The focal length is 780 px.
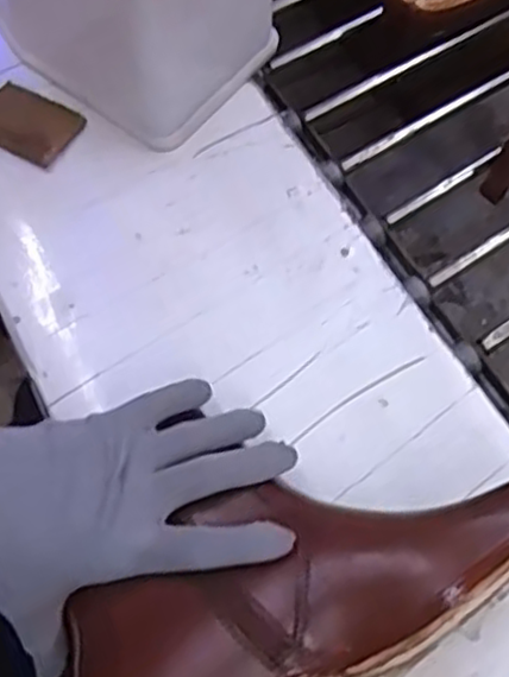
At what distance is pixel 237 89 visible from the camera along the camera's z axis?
0.579 metres

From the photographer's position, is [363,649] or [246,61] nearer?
[363,649]

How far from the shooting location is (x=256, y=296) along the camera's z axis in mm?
523

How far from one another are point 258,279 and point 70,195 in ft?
0.479

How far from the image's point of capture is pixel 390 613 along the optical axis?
1.305 ft

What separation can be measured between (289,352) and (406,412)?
0.082 metres

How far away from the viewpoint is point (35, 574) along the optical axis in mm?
402

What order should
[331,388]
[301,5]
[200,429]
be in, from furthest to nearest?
[301,5]
[331,388]
[200,429]

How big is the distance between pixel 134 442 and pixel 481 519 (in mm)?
177

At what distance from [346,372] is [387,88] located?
27.9cm

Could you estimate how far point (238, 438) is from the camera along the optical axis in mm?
447

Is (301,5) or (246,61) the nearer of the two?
(246,61)

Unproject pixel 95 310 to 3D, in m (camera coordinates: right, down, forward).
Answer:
(-0.101, -0.020, 0.516)

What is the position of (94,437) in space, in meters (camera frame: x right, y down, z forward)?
(-0.080, 0.047, 0.419)

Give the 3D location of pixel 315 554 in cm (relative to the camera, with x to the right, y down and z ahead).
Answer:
(3.1, 10.2, 41.0)

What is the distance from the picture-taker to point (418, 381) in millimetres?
504

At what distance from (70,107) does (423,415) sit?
335 millimetres

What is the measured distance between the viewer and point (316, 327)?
0.518m

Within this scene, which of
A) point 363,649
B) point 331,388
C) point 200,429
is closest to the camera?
point 363,649

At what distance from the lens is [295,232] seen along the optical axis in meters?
0.536

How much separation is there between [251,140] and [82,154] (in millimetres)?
122

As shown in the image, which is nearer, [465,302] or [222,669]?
[222,669]

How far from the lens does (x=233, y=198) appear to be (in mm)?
546
